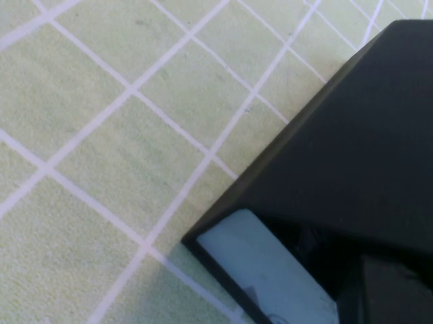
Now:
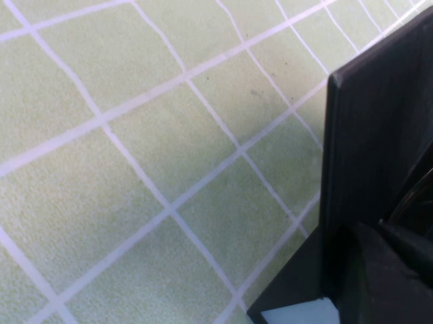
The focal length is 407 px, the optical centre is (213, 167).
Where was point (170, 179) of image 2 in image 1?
[43, 135]
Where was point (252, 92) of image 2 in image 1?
[137, 22]
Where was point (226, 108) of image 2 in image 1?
[106, 45]
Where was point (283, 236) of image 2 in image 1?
[196, 172]
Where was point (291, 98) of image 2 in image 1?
[188, 22]
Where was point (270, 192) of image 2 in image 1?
[174, 128]
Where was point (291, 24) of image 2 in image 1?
out of view
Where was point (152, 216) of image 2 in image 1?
[24, 180]
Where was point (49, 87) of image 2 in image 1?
out of view
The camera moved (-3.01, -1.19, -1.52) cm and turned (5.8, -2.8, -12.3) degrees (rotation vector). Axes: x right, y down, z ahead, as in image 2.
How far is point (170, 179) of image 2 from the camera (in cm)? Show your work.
In image 1: (43, 135)
Lens distortion: small
Corrected for the turn = (43, 135) rotated by (-5.8, 2.8, 12.3) degrees = (73, 144)
Disparity in x = 73 - 170 = -97 px
Pixels from centre = 73 - 213 = -140 px
Depth = (focal length * move right - pixels from centre * move ahead) / disparity = (407 * (-3.01) - (-140) * (-1.52)) / (-97) = (-1225.07 - 212.8) / (-97) = -1437.87 / (-97) = 14.8 cm
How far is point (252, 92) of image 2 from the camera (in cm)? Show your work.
In image 1: (137, 22)
Lens distortion: small
Corrected for the turn = (137, 22) rotated by (-5.8, 2.8, 12.3) degrees = (186, 57)
Disparity in x = 186 - 252 = -66 px
Pixels from centre = 186 - 213 = -27 px
Depth = (focal length * move right - pixels from centre * move ahead) / disparity = (407 * (-3.01) - (-27) * (-1.52)) / (-66) = (-1225.07 - 41.04) / (-66) = -1266.11 / (-66) = 19.2 cm
